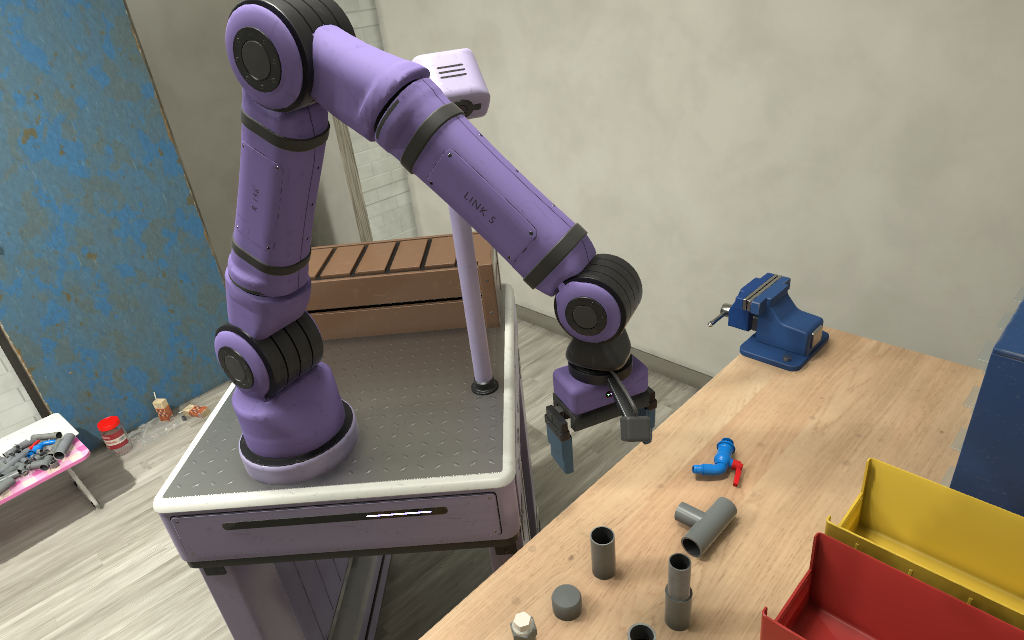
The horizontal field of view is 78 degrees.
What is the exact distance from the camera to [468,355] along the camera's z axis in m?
1.275

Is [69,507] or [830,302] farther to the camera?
[69,507]

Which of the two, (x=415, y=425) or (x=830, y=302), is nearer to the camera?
(x=415, y=425)

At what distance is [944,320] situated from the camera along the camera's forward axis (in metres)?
1.885

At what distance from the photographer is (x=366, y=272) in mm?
1331

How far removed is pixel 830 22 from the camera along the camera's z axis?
177.7cm

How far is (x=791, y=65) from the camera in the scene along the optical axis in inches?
74.65

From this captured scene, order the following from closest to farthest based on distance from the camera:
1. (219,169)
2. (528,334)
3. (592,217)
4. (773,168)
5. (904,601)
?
(904,601) → (773,168) → (592,217) → (528,334) → (219,169)

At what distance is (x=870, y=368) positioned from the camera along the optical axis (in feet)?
4.110

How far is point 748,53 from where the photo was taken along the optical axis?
1.971m

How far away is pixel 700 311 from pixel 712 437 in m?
1.459

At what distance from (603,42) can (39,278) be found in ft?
7.548

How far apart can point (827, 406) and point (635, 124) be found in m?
1.500

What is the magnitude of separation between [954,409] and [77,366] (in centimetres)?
294.5

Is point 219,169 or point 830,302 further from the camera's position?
point 219,169

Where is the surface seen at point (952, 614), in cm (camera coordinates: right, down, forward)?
(47.7, 31.9, 68.6)

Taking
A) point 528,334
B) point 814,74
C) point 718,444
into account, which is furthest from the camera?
point 528,334

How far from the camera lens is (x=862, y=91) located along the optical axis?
1791mm

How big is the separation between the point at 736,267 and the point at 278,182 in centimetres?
191.8

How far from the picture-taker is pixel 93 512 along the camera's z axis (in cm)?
238.0

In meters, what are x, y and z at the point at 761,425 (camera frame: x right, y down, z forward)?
(0.448, 0.190, 1.138)

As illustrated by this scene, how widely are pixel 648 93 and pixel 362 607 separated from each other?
74.86 inches

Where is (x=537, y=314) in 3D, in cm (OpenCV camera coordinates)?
(13.0, -2.8, 323.1)
